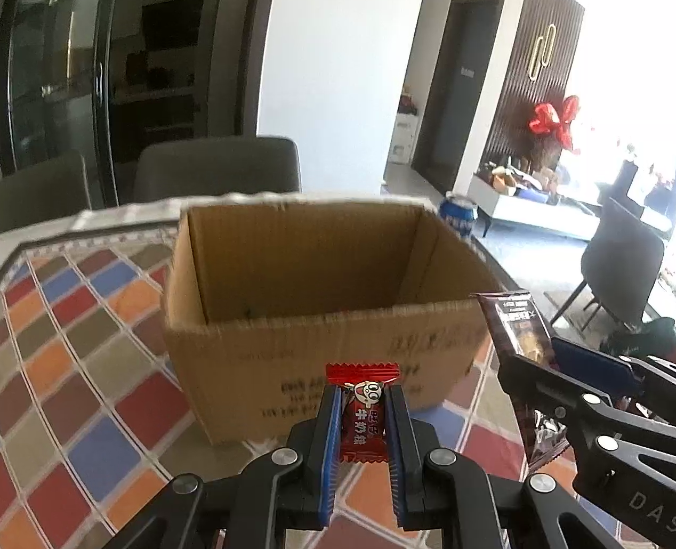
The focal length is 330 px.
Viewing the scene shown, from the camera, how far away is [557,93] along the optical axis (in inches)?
77.41

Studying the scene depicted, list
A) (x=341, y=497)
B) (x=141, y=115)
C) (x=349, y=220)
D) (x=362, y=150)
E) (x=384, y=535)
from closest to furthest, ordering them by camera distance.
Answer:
(x=384, y=535), (x=341, y=497), (x=349, y=220), (x=362, y=150), (x=141, y=115)

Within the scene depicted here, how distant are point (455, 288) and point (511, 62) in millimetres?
2540

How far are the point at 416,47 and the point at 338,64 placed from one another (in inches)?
111.15

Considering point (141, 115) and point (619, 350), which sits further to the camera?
point (141, 115)

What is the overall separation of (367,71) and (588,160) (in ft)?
8.445

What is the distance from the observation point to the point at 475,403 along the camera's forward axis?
308 mm

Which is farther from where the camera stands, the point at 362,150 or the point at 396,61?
the point at 362,150

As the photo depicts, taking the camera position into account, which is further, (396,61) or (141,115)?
(141,115)

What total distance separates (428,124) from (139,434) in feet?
12.036

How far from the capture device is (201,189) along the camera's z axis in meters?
0.642

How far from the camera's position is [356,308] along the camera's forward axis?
38.3cm

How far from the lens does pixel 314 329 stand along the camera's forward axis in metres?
0.178

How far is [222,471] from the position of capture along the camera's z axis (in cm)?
22.4

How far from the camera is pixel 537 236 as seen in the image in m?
2.529

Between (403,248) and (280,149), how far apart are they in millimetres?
458

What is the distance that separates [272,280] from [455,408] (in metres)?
0.229

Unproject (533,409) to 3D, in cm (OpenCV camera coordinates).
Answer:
(8.6, 5.8, 11.7)

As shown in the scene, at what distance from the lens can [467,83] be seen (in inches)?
99.92

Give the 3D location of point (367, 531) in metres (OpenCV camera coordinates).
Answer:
(0.020, 0.198, 0.196)

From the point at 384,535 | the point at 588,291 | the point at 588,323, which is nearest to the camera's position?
the point at 384,535

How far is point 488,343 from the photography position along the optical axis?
384 mm

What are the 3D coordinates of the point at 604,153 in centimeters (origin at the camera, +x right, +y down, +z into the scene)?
(261.3, -132.5, 231.5)
